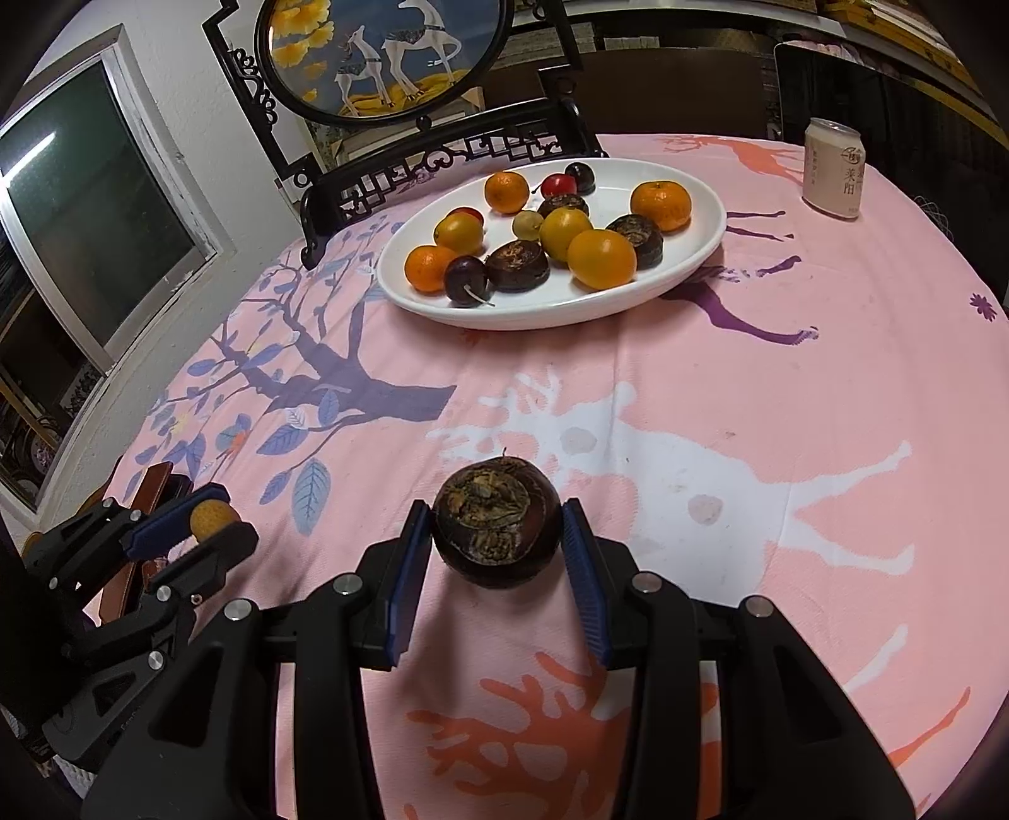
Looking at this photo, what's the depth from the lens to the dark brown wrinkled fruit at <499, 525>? The dark brown wrinkled fruit at <499, 525> sits 106 millimetres from the camera.
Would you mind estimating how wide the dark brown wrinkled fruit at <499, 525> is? To grasp the dark brown wrinkled fruit at <499, 525>, the gripper must open about 39 millimetres.
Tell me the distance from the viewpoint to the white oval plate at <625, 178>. The depth at the white oval plate at <625, 178> is 292 millimetres.
